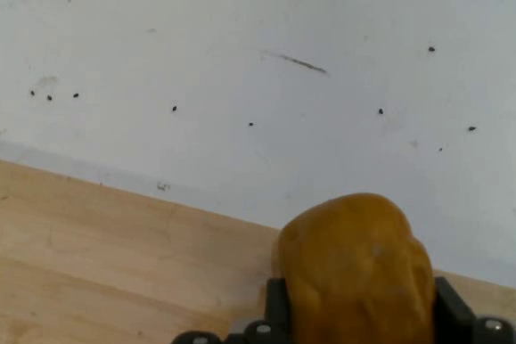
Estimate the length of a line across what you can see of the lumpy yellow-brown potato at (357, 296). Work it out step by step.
Real size ~ 4.3 cm
Endpoints: (290, 307), (434, 285)
Size in pixels = sqrt((434 - 290)**2 + (307 - 285)**2) = 146 px
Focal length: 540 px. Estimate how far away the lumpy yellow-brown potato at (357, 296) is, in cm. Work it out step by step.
Distance = focal length * real size / size in pixels = 540 * 4.3 / 146 = 15.9 cm
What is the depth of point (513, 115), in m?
0.273
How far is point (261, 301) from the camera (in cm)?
23.6
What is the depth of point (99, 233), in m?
0.254
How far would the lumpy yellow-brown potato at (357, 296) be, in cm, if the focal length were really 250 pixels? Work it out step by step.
Distance = focal length * real size / size in pixels = 250 * 4.3 / 146 = 7.4 cm
